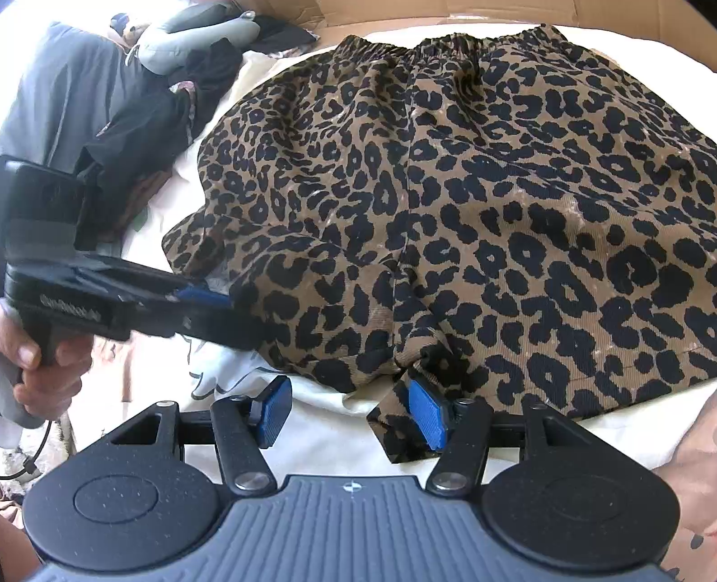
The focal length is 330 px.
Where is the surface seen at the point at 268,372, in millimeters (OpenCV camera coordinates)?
(-64, 57, 226)

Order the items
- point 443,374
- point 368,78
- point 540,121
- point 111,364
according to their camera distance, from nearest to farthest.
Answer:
point 443,374 < point 540,121 < point 368,78 < point 111,364

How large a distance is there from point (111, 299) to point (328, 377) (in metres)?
0.13

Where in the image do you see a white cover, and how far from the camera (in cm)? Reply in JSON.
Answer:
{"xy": [321, 431], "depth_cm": 20.0}

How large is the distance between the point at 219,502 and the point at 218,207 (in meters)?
0.33

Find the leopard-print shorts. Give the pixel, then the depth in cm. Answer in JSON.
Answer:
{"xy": [470, 215], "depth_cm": 20.3}

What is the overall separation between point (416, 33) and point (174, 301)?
469 mm

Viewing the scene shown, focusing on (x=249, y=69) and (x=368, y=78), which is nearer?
(x=368, y=78)

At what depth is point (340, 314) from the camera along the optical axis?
21.6cm

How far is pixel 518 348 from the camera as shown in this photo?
0.555 ft

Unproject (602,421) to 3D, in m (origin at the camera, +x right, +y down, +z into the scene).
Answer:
(0.130, 0.067, 0.133)

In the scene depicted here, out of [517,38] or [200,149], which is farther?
[200,149]

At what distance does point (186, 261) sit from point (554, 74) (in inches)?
15.58

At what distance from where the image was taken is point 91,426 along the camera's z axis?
1.108 ft

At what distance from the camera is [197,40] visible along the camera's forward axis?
17.39 inches

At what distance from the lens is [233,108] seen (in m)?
0.35

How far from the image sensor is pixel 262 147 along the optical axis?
0.32 metres

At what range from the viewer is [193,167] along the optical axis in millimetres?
437

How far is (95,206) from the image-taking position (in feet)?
1.21
